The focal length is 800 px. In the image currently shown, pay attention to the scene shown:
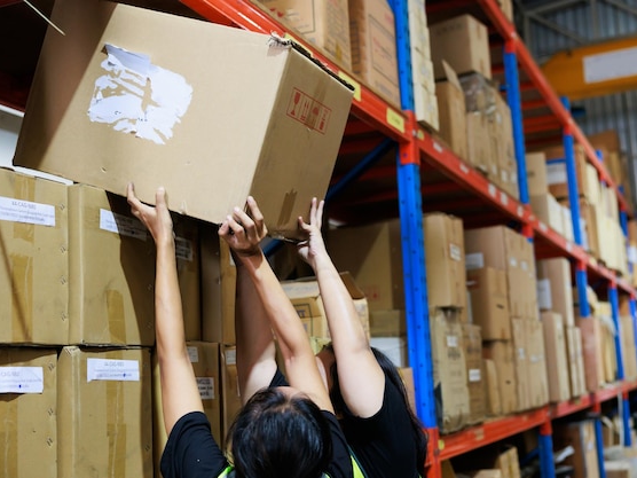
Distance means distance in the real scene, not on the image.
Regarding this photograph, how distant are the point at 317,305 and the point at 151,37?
123 cm

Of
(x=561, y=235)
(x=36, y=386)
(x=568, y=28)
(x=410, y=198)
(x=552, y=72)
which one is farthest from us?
(x=568, y=28)

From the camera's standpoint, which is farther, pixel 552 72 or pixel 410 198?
pixel 552 72

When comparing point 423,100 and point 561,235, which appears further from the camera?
point 561,235

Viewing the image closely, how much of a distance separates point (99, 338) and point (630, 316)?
8514 millimetres

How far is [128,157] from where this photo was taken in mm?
2049

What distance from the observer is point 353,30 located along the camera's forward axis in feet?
10.8

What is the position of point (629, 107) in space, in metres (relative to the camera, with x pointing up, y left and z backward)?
(2.14, -5.06, -12.92)

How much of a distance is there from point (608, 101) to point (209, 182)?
12250 mm

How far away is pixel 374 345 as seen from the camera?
373 cm

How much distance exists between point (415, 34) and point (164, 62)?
191cm

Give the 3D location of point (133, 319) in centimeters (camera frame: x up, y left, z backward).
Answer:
(-20, 46, -200)

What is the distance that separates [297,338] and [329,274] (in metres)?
0.32

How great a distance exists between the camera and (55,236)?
1857mm

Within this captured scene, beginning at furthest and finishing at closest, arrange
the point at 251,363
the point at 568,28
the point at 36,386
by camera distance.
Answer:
the point at 568,28
the point at 251,363
the point at 36,386

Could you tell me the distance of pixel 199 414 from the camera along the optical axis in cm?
179

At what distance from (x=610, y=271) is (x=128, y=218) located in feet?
23.7

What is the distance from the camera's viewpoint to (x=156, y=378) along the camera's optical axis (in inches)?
81.0

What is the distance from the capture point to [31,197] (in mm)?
1819

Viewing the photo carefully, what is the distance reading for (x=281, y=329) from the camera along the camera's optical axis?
2.04 meters

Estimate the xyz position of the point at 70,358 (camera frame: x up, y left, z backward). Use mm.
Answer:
(-271, 563, -1821)

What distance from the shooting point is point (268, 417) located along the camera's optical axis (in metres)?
1.60
